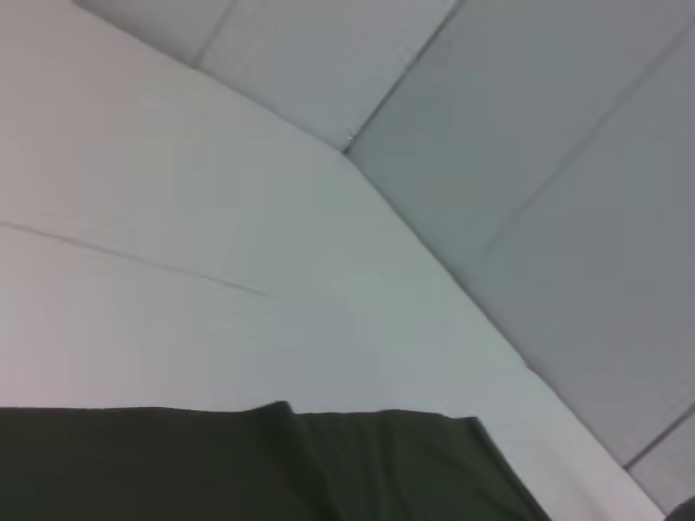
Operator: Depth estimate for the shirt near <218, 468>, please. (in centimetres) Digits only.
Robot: 35.7
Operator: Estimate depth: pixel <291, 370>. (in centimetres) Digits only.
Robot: 50.3
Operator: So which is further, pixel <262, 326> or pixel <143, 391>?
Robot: pixel <262, 326>
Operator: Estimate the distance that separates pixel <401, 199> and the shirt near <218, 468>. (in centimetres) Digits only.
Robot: 92.7
